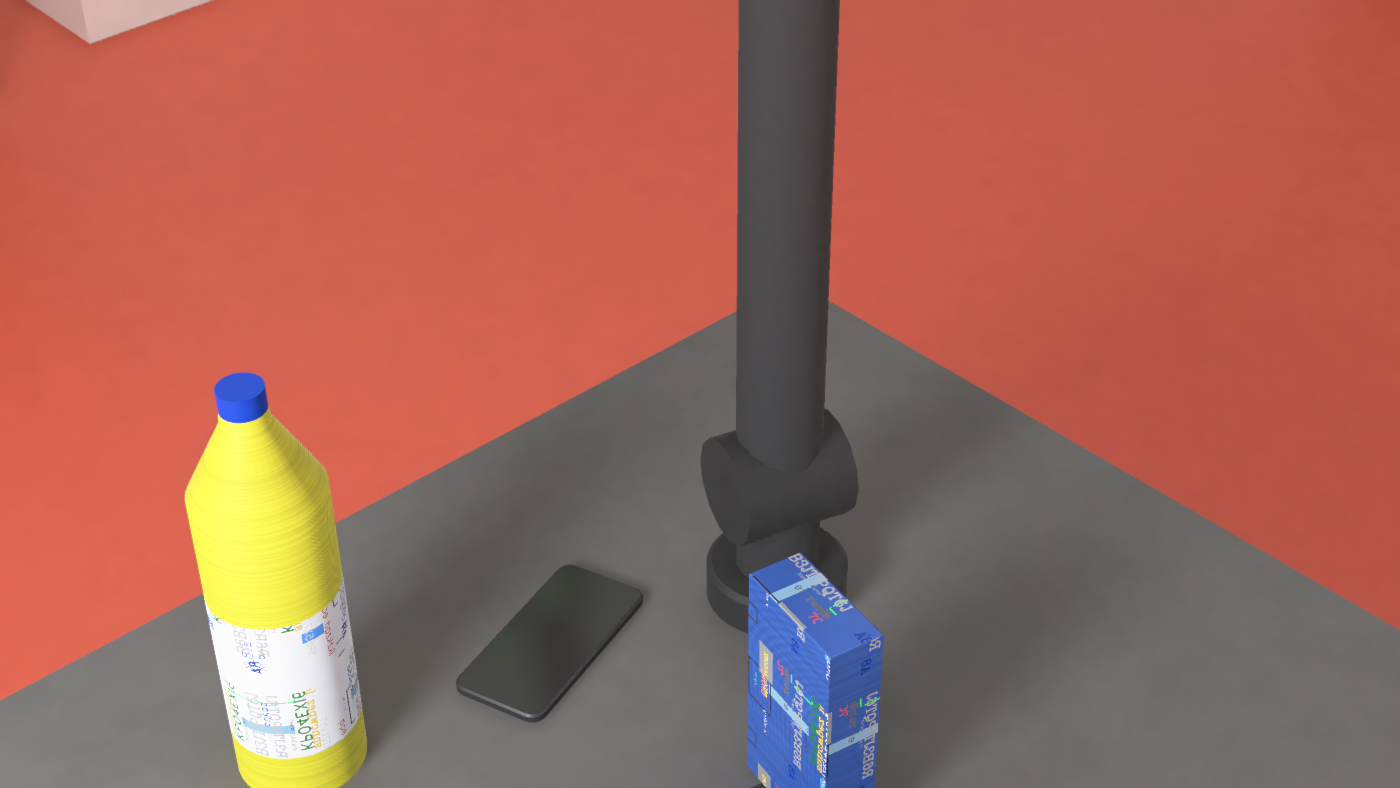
Which object, the phone @ column 549, row 643 or the bottle @ column 275, row 597, has more distance to the camera? The more distant is the phone.
How much further from the lens than the box @ column 810, row 681 is the point at column 691, row 455? The point at column 691, row 455 is farther by 0.41 m.
Work out how far the point at column 1229, row 269 is from the camera's viewpoint. About 3.01 m from the camera.
the depth at the point at column 195, row 617? I'd estimate 1.55 m.
how far apart the phone @ column 549, row 643 and the bottle @ column 275, row 597 approx 0.27 m
What's the z-distance of the point at column 747, row 746 from the camera? I'd say 1.44 m.
Please tell me the depth of the point at column 500, row 605 as seen from the camera. The point at column 500, row 605 sits about 1.55 m away.
Kindly provide the distance between the box @ column 810, row 681 and the point at column 691, row 455. It's about 0.43 m.
